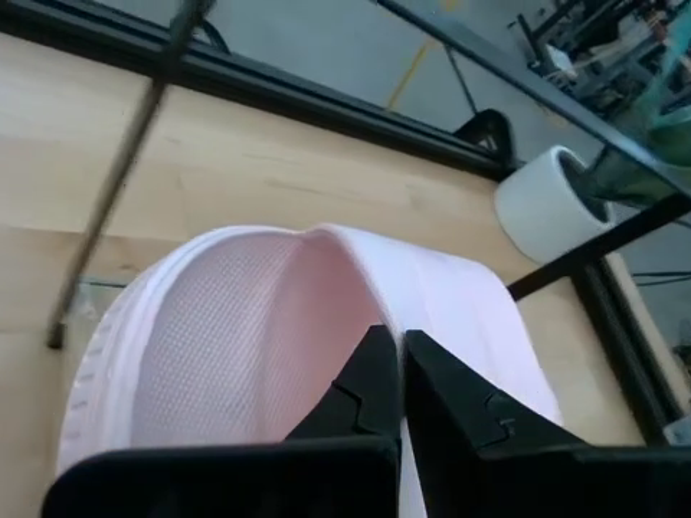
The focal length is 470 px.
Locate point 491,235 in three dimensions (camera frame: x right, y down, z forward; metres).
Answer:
(0.138, -0.022, 0.438)

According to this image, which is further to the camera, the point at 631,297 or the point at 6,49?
the point at 631,297

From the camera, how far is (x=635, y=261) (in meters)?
3.114

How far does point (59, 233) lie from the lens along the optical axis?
210mm

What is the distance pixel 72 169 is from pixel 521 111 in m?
3.513

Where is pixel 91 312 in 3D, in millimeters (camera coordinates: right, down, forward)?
(-108, 23, 200)

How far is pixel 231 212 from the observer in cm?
27.1

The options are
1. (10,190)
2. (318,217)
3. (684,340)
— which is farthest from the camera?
(684,340)

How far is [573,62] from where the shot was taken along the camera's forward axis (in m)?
3.779

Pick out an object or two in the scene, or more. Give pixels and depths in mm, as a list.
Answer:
- white roll [550,216]: 426 mm

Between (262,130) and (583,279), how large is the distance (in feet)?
1.213

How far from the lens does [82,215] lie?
0.721 ft

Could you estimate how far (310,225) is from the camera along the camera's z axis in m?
0.304

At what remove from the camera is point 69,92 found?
0.810 ft

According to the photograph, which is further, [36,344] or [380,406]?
[36,344]

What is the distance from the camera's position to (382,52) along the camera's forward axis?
2494 mm

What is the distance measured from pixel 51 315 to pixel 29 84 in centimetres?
12.5

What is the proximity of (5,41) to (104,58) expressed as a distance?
45 mm
